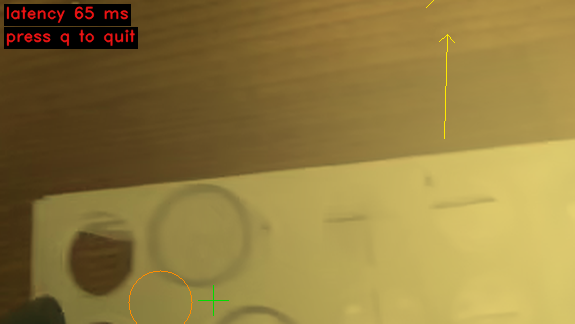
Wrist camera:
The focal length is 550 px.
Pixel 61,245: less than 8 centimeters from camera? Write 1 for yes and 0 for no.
0
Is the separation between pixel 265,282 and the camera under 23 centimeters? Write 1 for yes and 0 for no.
1
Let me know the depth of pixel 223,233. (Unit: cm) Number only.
13.2
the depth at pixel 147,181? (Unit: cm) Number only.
22.5
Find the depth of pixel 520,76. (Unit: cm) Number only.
23.3
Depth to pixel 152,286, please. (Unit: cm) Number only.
13.2
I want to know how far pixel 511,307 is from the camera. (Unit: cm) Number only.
13.0
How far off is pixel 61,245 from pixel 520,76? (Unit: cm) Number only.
19.3
